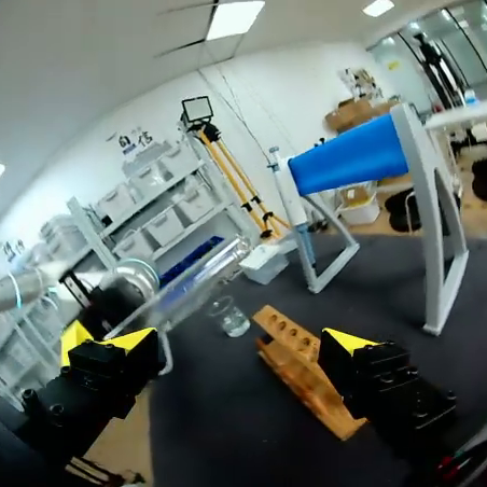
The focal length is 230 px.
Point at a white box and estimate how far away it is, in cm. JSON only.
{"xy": [165, 226], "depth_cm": 173.4}
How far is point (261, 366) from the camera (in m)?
0.377
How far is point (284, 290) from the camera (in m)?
0.563
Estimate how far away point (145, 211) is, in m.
2.112
